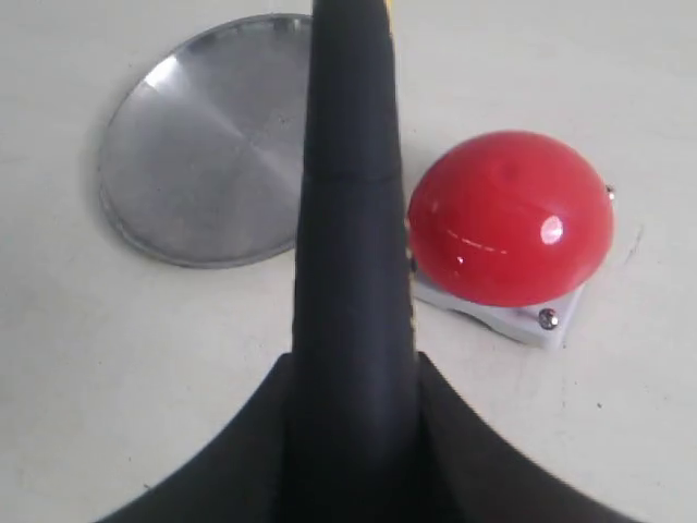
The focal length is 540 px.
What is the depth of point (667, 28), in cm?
32.3
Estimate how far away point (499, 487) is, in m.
0.07
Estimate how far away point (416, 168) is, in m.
0.32
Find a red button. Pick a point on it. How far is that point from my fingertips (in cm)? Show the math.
Where the fingertips would meet: at (353, 391), depth ≈ 12.0 cm
Red button: at (512, 211), depth ≈ 22.4 cm
Forward = object depth - fingertip depth = 22.4 - 12.0 = 10.4 cm
Right of the fingertips ≈ 6.7 cm
Down from the fingertips ≈ -4.6 cm
Straight-line distance = sqrt(forward^2 + right^2 + down^2) = sqrt(10.4^2 + 6.7^2 + (-4.6)^2) = 13.2 cm
